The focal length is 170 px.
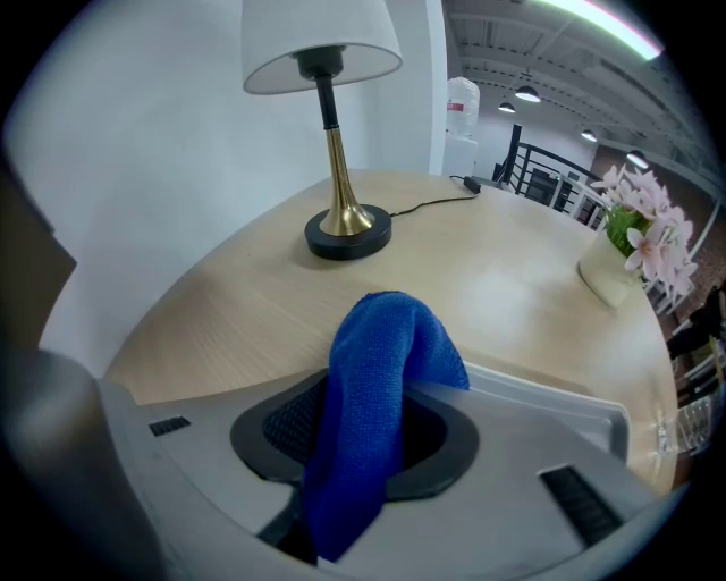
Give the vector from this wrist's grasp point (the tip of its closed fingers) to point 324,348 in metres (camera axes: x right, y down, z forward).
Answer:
(-0.024, 0.002, 0.040)

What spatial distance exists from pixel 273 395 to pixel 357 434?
0.138 ft

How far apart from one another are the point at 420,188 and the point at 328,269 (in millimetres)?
336

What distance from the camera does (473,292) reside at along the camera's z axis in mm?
170

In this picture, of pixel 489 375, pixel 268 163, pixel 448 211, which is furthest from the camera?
pixel 268 163

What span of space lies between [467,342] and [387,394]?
109 millimetres

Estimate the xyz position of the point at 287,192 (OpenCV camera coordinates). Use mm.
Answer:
(-197, -262, 409)

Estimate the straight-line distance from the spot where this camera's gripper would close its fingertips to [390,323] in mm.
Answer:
45

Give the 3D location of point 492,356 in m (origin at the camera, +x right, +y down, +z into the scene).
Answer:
(0.118, 0.061, 0.123)

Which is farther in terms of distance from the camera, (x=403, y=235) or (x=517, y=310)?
(x=403, y=235)

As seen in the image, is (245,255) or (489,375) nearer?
(489,375)

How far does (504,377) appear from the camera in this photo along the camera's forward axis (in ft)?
0.280

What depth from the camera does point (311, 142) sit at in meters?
0.400

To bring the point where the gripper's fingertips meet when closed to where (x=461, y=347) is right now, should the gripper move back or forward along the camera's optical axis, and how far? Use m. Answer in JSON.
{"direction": "forward", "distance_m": 0.027}

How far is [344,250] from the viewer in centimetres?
21.2

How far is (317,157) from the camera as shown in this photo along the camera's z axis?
0.441 m

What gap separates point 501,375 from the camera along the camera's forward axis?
8.7 cm

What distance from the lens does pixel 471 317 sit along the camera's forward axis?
151 millimetres

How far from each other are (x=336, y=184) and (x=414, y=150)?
2.460 feet

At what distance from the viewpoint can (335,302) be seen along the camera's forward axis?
0.180m

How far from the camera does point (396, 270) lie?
20.1cm

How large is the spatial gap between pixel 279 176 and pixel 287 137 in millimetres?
108

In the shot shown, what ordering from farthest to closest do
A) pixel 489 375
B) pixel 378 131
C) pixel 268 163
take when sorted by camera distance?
1. pixel 378 131
2. pixel 268 163
3. pixel 489 375

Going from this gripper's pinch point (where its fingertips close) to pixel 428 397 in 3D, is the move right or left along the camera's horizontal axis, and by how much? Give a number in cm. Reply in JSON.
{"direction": "right", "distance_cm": 3.9}

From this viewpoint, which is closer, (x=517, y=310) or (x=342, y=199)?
(x=517, y=310)

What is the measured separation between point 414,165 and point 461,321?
858 millimetres

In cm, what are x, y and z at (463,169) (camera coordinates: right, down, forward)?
(80.8, -92.7, 105.2)
